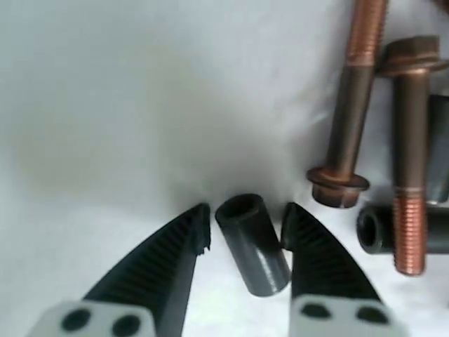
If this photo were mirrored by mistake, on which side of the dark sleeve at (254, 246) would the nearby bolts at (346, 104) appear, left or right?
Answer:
left
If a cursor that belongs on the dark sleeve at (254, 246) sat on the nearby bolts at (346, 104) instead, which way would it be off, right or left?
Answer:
right
